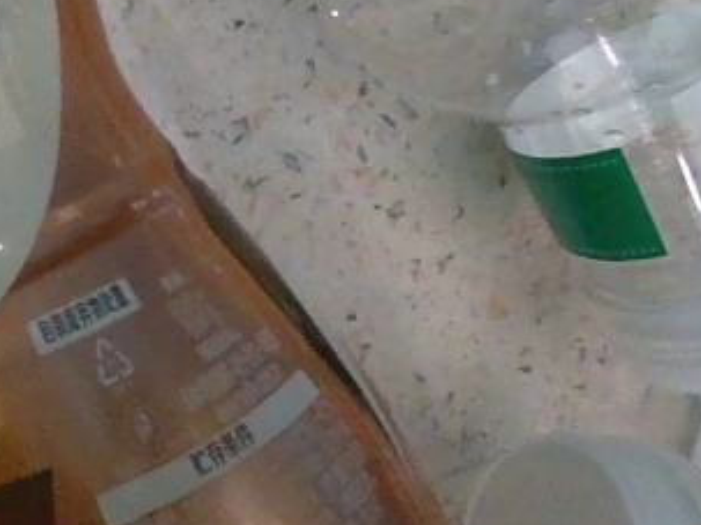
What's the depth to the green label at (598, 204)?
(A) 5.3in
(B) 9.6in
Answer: A
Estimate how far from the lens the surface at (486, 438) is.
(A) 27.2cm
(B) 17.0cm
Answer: B
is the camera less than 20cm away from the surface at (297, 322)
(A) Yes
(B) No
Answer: A
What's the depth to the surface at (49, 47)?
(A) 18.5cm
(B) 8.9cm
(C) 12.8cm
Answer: B
